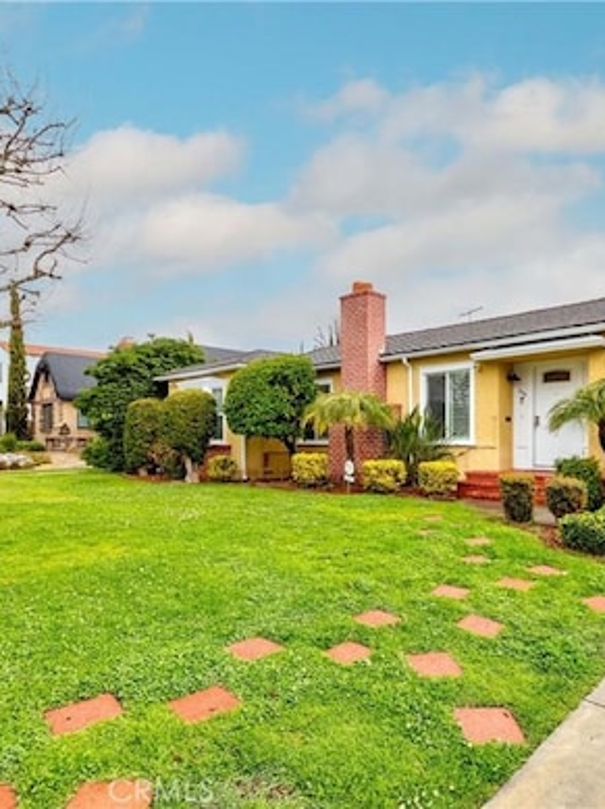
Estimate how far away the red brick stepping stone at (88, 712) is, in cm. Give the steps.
Edge pixels: (48, 727), (119, 702)
True span ≈ 37.6 cm
Apparent span = sqrt((119 - 48)^2 + (727 - 702)^2) = 75 px
Focal length ≈ 540 px
Distance from the camera = focal length * true span / apparent span = 540 * 37.6 / 75 = 270.7 cm
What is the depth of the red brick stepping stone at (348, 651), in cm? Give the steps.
Edge pixels: (329, 659), (369, 648)
True span ≈ 26.5 cm
Apparent span = sqrt((369 - 329)^2 + (659 - 648)^2) = 41 px
Distance from the camera = focal length * true span / apparent span = 540 * 26.5 / 41 = 349.0 cm
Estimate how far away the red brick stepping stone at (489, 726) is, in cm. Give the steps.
Edge pixels: (454, 709), (525, 740)
True span ≈ 38.7 cm
Apparent span = sqrt((525 - 454)^2 + (740 - 709)^2) = 77 px
Distance from the camera = focal length * true span / apparent span = 540 * 38.7 / 77 = 271.4 cm
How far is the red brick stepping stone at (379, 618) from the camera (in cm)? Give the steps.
Edge pixels: (355, 618), (399, 618)
True span ≈ 32.8 cm
Apparent span = 399 - 355 = 44 px
Distance from the camera = focal length * true span / apparent span = 540 * 32.8 / 44 = 402.5 cm
